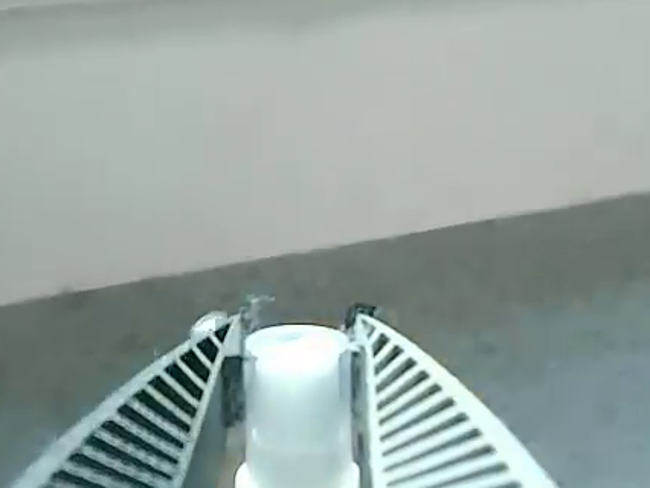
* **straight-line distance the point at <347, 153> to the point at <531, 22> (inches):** 6.4
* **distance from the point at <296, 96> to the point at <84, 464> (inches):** 16.6
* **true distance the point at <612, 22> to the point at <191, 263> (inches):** 14.6
